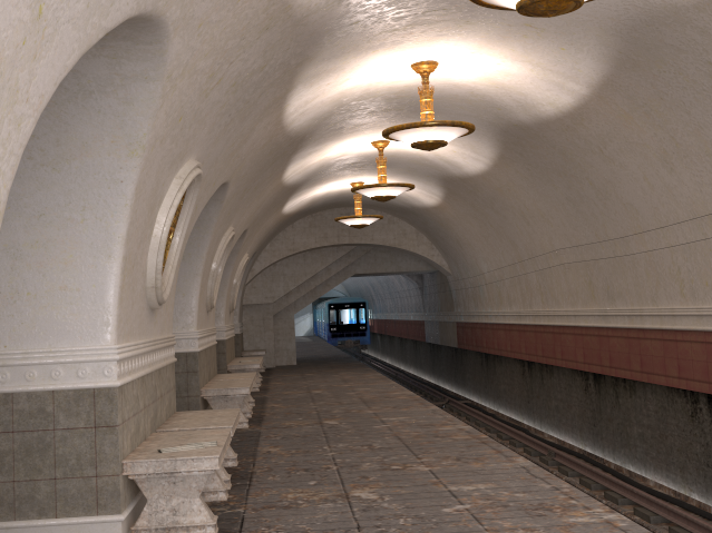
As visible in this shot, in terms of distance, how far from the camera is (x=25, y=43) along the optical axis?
326 cm

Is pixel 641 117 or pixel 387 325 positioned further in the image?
pixel 387 325

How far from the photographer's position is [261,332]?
86.4 feet

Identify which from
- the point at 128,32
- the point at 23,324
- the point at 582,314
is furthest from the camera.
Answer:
the point at 582,314

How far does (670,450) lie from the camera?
40.0ft

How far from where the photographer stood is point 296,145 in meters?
13.1

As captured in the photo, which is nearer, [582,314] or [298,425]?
[298,425]

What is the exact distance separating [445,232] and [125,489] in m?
16.8

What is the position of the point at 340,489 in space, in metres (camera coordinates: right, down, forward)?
(-0.12, 1.72, 7.73)

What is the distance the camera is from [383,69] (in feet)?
34.9

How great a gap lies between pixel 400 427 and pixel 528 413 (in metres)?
8.19

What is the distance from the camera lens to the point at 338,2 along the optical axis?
753 cm

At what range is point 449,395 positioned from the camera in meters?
26.4

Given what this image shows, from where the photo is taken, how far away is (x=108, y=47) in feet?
17.0

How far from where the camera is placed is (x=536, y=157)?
1345 cm

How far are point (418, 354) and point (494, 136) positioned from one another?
834 inches

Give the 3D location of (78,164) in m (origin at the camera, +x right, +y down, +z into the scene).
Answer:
(-1.68, -0.62, 5.93)

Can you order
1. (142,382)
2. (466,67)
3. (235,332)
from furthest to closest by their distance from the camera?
(235,332) → (466,67) → (142,382)

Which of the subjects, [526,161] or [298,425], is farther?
[526,161]

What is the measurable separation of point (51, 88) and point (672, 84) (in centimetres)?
666

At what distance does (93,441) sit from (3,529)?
0.74 m

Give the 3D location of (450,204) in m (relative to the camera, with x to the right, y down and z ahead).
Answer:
(1.89, -1.25, 19.76)

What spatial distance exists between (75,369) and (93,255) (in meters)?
0.72
